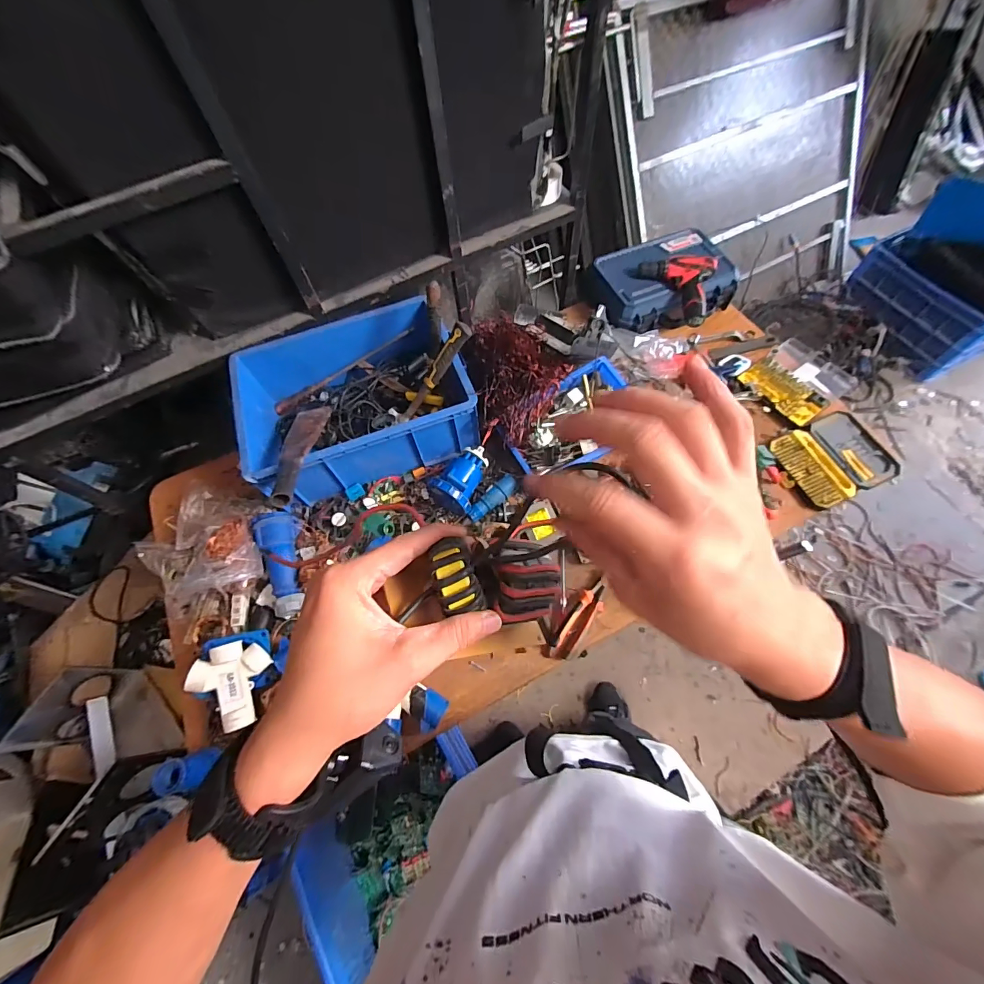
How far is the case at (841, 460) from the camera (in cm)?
95.1
